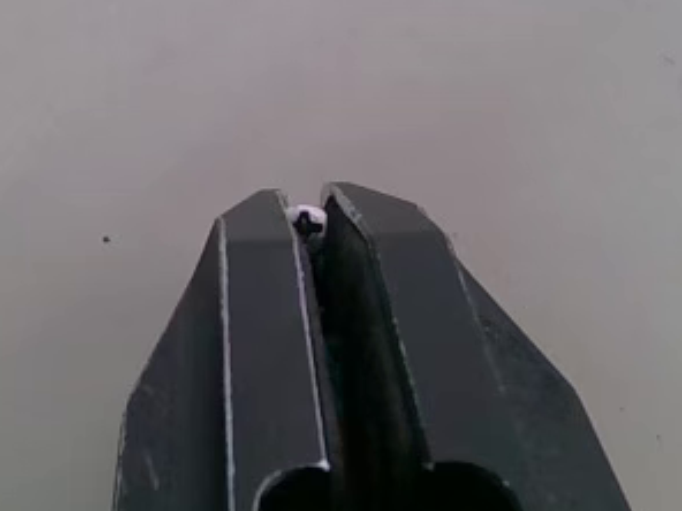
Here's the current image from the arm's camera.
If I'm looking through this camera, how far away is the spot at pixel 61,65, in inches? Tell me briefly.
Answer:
The spot at pixel 61,65 sits 6 inches from the camera.
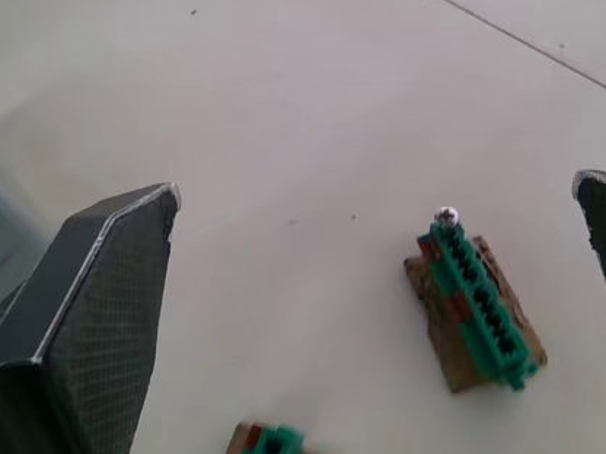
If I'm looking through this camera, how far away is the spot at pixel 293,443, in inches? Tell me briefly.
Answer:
The spot at pixel 293,443 sits 6 inches from the camera.
